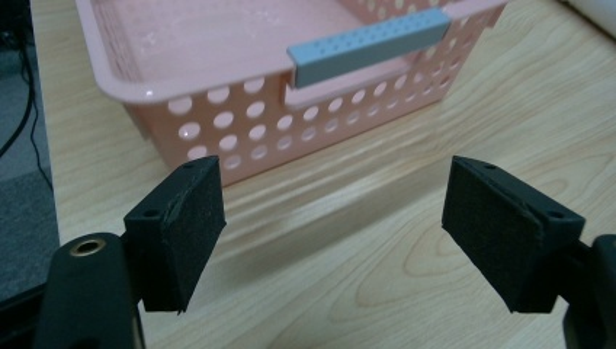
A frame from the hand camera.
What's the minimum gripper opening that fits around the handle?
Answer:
0.015 meters
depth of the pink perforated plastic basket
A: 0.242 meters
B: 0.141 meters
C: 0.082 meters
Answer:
A
